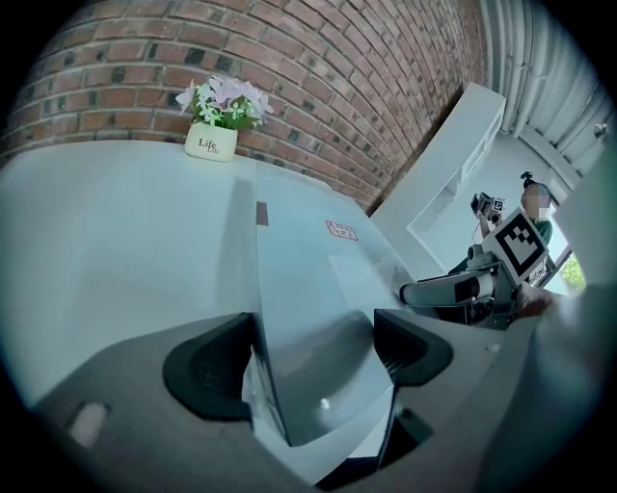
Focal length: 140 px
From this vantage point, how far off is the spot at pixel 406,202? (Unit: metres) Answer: 0.800
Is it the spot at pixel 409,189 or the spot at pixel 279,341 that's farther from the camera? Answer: spot at pixel 409,189
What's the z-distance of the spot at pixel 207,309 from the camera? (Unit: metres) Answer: 0.103
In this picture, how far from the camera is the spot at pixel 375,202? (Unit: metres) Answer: 1.003
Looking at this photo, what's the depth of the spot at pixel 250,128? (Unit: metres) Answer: 0.338
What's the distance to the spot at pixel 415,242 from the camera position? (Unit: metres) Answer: 0.768
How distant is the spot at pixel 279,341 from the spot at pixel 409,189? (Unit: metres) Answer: 1.038
